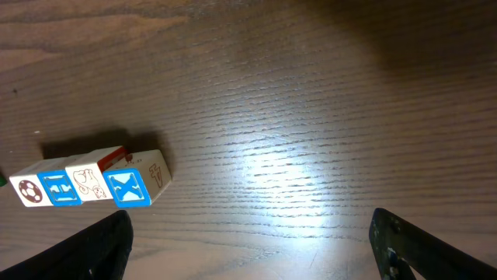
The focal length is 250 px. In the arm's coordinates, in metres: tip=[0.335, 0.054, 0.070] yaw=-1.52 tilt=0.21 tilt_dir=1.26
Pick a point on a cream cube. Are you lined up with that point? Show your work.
Cream cube: pixel (137, 177)
Going straight down, the gripper lands at: (270, 149)
Gap right in the picture ≈ -0.085 m
Gap up in the picture ≈ -0.017 m
Picture right, in the arm's axes = (cos(yaw), sin(yaw)) = (cos(-1.52), sin(-1.52)) = (0.051, -0.999)
Picture up, in the arm's axes = (-sin(yaw), cos(yaw)) = (0.999, 0.051)
Move = gap right · picture right + gap up · picture up = -0.085 · (0.051, -0.999) + (-0.017) · (0.999, 0.051) = (-0.021, 0.084) m
New position = tip + move = (0.335, 0.054) + (-0.021, 0.084) = (0.314, 0.138) m
Length of the move = √((-0.021)² + 0.084²) = 0.087 m
Lined up (within 0.02 m)? 0.087 ≥ 0.02, so no
